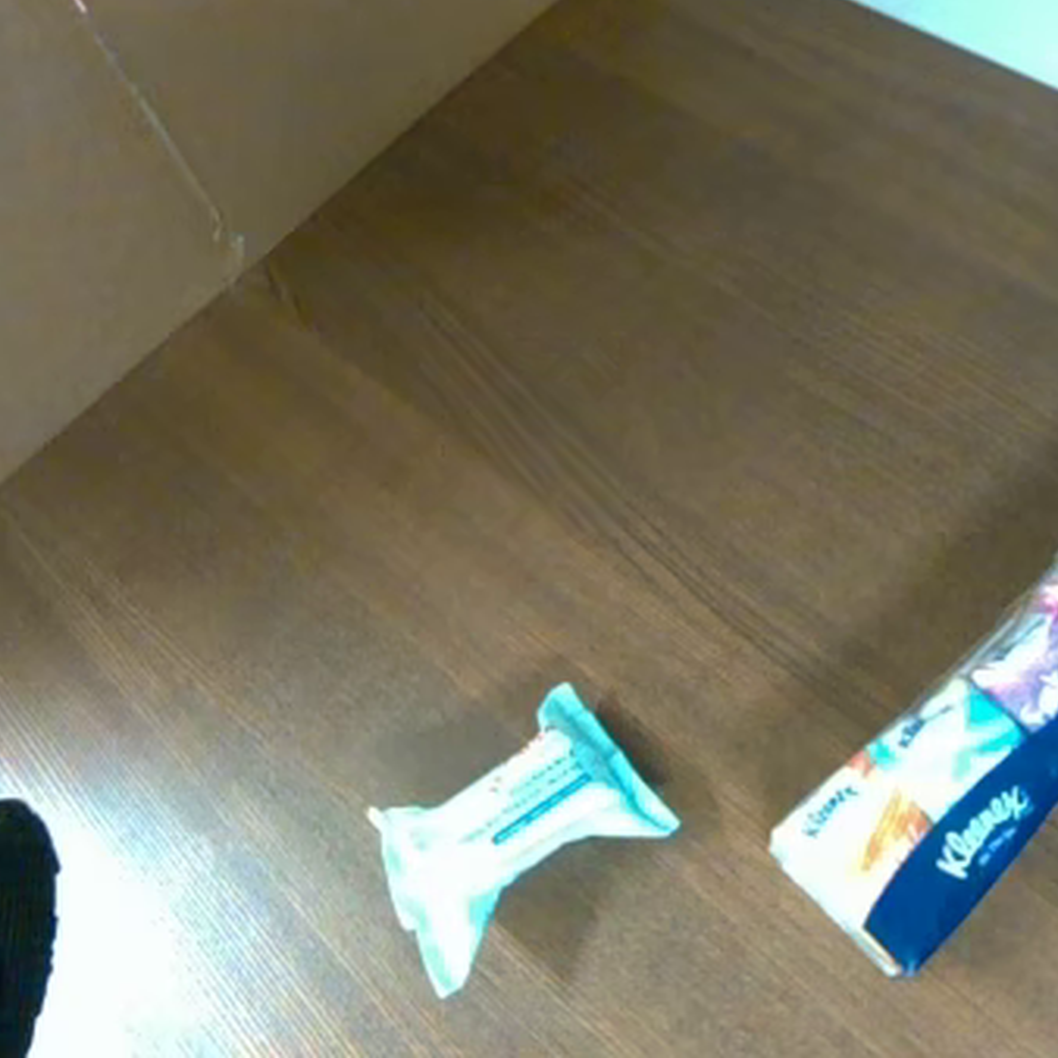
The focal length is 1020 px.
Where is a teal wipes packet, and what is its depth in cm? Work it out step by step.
Location: (561, 793)
Opposite edges: (397, 911), (618, 750)
Size in the image = sqrt((618 - 397)**2 + (911 - 750)**2) = 273 px
Real size ~ 11.5 cm
Distance = focal length * real size / size in the image = 1020 * 11.5 / 273 = 43.0 cm
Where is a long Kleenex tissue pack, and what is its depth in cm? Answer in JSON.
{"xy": [903, 840], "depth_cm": 40.2}
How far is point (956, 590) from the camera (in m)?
0.506
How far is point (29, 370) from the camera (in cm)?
57.7
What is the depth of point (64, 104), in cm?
51.0
